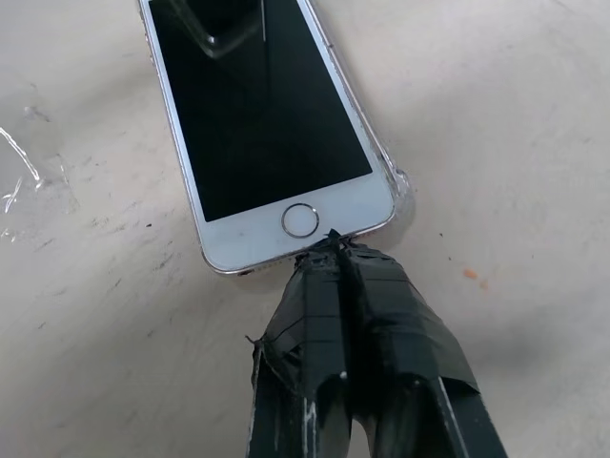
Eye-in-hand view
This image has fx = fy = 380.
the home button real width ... 1 centimetre
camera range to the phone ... 12 centimetres
